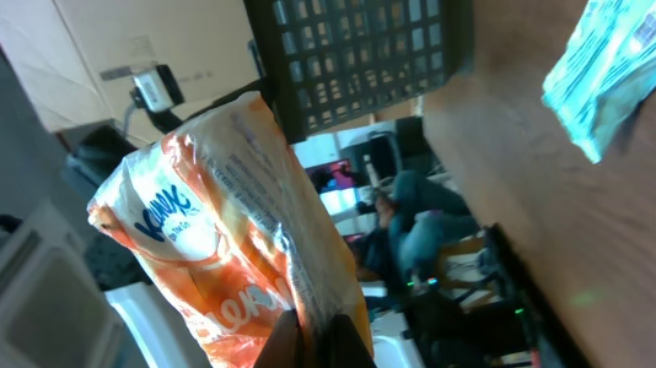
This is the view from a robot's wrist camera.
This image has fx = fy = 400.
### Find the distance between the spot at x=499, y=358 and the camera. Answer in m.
0.48 m

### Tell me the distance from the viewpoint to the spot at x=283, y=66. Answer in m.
0.50 m

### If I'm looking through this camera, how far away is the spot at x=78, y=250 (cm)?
229 cm

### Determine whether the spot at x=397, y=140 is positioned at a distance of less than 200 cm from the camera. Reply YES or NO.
NO

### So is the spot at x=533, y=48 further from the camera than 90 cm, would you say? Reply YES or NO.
NO

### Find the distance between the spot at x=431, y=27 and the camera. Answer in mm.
508 mm

